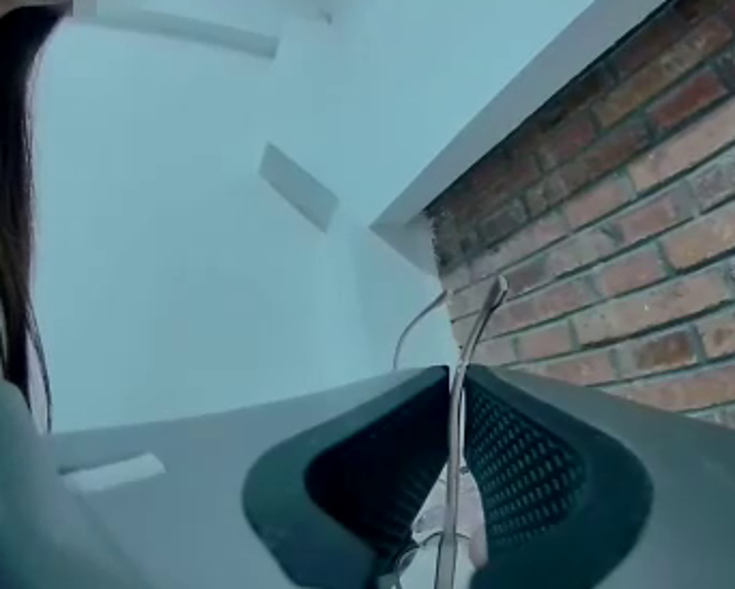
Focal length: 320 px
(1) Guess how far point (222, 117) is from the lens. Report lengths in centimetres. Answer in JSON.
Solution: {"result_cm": 80.2}
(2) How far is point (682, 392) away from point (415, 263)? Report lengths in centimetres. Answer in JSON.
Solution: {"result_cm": 59.8}
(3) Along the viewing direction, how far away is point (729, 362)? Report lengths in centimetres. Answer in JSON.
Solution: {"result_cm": 24.6}
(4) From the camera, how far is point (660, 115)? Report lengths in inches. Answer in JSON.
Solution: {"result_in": 10.9}
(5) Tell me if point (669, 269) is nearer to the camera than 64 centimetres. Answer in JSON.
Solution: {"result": true}
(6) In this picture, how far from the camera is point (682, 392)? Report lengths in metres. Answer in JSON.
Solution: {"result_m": 0.305}
